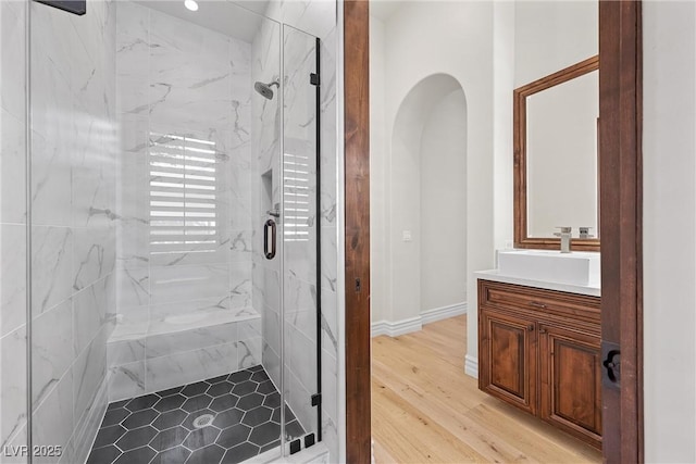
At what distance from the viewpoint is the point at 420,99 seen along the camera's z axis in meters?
3.16

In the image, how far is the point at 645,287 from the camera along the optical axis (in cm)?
52

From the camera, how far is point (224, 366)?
1750mm

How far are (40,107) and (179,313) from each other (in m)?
1.22

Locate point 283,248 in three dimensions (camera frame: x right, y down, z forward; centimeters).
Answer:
(-34, 9, 165)

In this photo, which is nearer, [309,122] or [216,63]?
[309,122]

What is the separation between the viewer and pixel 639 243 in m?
0.52

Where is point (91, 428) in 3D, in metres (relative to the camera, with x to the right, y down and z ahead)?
(-1.16, 0.89, 1.42)

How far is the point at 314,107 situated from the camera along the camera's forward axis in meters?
1.50

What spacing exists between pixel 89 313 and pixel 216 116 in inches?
48.1

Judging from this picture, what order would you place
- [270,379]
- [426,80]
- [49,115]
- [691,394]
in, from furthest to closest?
[426,80] → [270,379] → [49,115] → [691,394]

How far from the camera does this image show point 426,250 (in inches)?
151

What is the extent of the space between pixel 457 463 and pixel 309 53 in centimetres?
210

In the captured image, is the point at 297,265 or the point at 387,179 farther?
the point at 387,179

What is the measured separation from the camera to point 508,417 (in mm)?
1877

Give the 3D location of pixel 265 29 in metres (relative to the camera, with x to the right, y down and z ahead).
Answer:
(-0.45, -1.11, 1.72)

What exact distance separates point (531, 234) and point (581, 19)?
4.83ft

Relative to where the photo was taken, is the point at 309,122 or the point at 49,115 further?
the point at 309,122

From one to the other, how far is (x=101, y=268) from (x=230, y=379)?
899 mm

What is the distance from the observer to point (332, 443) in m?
1.39

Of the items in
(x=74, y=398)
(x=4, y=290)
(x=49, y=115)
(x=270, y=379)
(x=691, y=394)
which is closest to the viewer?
(x=691, y=394)

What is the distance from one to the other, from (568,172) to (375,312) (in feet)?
7.04

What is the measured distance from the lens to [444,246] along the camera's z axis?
13.2 feet
